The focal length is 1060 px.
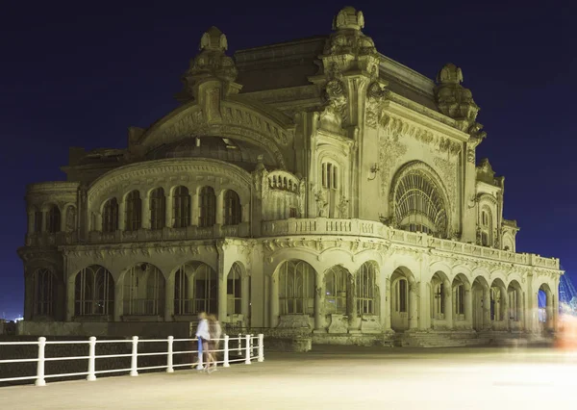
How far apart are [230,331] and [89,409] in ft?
123

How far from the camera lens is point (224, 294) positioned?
57.6m

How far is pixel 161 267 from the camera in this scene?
2356 inches

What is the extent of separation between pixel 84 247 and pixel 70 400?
41.7 metres

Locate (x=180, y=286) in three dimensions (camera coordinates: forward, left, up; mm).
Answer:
(61312, 6238, -4685)

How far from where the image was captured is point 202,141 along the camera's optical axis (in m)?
63.2

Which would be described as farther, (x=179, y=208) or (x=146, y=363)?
(x=179, y=208)

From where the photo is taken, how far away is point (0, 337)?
55031 mm

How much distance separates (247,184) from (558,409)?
41.2 m

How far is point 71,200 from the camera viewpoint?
2618 inches

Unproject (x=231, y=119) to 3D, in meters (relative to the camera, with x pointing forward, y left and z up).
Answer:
(65.50, 3.52, 5.24)

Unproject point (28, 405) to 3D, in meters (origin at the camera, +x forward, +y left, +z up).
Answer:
(19.81, 4.85, -3.74)

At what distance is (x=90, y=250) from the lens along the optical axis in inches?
2441

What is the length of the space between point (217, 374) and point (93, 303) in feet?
113

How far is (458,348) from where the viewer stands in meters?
59.8

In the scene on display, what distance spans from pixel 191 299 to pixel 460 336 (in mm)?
20465

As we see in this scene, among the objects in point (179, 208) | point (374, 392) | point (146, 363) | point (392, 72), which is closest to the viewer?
point (374, 392)

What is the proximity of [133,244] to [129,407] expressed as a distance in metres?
41.4

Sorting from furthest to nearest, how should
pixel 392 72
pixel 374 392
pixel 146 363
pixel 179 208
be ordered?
pixel 392 72, pixel 179 208, pixel 146 363, pixel 374 392

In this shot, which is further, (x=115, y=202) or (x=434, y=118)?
(x=434, y=118)

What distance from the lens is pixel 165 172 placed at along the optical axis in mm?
61375

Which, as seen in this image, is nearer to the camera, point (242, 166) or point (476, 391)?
point (476, 391)

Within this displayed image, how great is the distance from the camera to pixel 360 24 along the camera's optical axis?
67562mm
